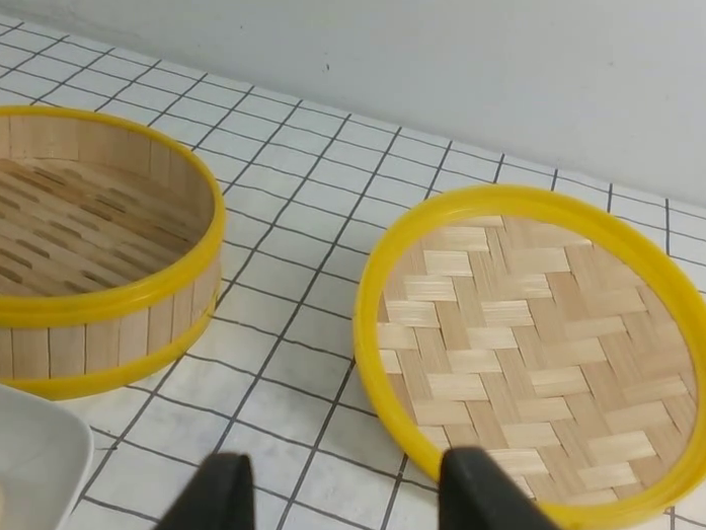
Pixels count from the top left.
Prompt: how far away is the point at (x=78, y=58) from the point at (x=444, y=274)
A) 19 inches
B) 12 inches
C) 5 inches
D) 8 inches
Response: A) 19 inches

Prompt: ok so the point at (x=466, y=292) and the point at (x=78, y=58), which one is further away from the camera in this shot
A) the point at (x=466, y=292)
B) the point at (x=78, y=58)
Response: B) the point at (x=78, y=58)

Prompt: What depth would a depth sensor at the camera report for the point at (x=140, y=409)?
A) 5 inches
B) 20 inches
C) 10 inches
Response: B) 20 inches

Prompt: which is nearer, the point at (x=537, y=110) or the point at (x=78, y=255)
A) the point at (x=78, y=255)
B) the point at (x=537, y=110)
Response: A) the point at (x=78, y=255)

Prompt: Find the depth of the point at (x=524, y=202).
A) 11 inches
B) 109 inches
C) 51 inches
D) 24 inches
Response: D) 24 inches

Prompt: Tell me the distance from the viewpoint to the point at (x=444, y=274).
A) 15 inches
B) 7 inches
C) 10 inches
D) 23 inches
Response: D) 23 inches

Prompt: If you measured straight from the point at (x=466, y=292) to the point at (x=537, y=110) with a ruler, what would you get?
A) 7 inches
B) 12 inches
C) 20 inches
Response: B) 12 inches

